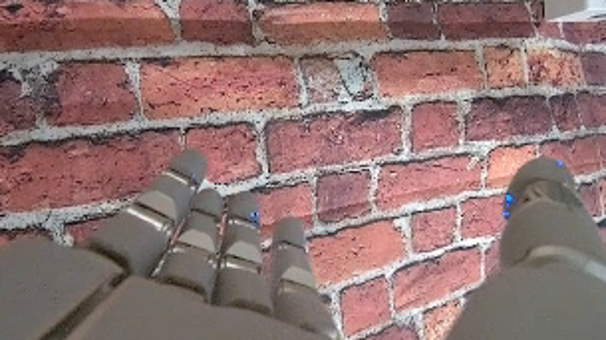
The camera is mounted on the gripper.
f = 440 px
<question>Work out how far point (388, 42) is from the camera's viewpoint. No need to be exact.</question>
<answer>602 millimeters</answer>
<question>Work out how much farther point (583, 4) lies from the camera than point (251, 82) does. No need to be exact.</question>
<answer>190 millimeters</answer>
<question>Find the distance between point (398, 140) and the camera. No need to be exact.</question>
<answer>600 millimeters</answer>
